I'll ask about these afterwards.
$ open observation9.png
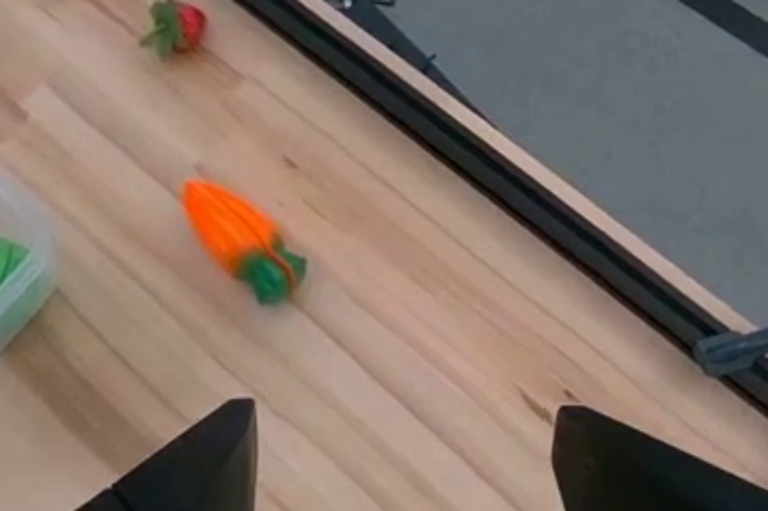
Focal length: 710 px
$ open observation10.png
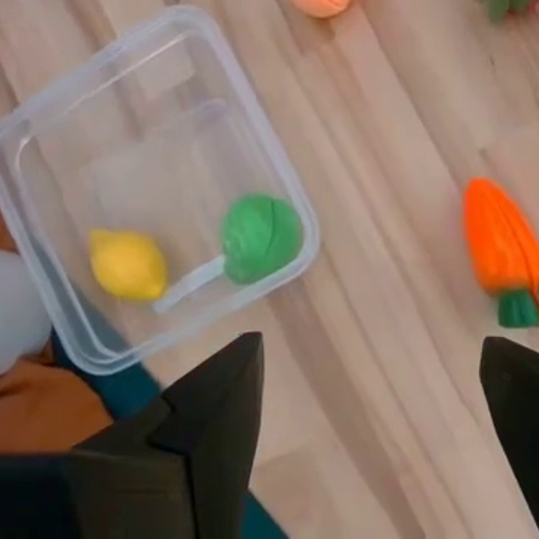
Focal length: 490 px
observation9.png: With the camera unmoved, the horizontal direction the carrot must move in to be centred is right.
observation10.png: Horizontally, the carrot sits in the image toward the right.
